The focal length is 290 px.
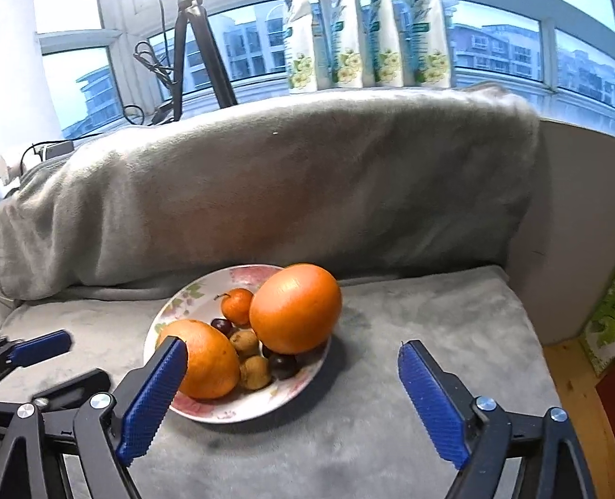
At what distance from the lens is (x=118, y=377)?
0.793ft

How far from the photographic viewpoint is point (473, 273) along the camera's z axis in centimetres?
29.4

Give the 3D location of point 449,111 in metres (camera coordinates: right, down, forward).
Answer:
(0.126, -0.122, 0.214)

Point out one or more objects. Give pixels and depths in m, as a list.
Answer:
- tripod (208, 48): 0.268 m
- floral plate (189, 295): 0.296 m

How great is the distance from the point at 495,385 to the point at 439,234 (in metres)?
0.16

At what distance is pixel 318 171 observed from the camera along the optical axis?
25.3cm

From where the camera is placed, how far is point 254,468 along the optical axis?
168 millimetres

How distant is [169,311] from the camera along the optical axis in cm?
27.8

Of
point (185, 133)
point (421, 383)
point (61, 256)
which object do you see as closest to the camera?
point (421, 383)

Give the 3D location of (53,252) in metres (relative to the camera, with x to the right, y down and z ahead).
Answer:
(-0.346, -0.001, 0.289)

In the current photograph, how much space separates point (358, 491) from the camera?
5.75 inches

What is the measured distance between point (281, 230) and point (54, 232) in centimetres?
30.4

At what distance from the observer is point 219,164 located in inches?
9.74

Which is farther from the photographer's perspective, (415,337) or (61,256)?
(61,256)

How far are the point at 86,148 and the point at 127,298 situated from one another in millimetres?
210

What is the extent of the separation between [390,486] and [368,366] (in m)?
0.11

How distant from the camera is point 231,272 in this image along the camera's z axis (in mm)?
315

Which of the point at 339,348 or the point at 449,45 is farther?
the point at 449,45
